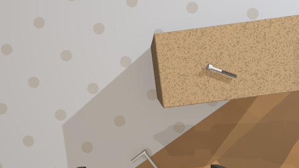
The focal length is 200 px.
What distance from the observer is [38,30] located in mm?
249

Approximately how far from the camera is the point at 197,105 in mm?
260

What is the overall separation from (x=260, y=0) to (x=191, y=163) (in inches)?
9.03

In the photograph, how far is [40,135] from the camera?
0.835 feet

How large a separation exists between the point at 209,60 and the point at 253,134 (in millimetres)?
149

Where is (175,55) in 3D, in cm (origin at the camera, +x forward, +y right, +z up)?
(17.6, 2.3, 2.5)

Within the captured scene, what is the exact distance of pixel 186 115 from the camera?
0.26 metres

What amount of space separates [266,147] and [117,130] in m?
0.20

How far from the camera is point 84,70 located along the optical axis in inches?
9.97

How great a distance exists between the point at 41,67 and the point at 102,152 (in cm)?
13.8

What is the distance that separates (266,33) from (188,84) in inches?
3.22

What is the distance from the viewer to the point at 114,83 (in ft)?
0.84

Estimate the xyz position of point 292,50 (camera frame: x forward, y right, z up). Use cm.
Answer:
(18.0, 12.7, 3.0)

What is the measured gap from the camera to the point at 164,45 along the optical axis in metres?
0.17

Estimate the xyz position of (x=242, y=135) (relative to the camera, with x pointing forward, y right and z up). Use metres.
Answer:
(0.264, 0.122, -0.068)

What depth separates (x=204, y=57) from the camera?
177mm

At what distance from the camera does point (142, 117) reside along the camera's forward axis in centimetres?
25.8
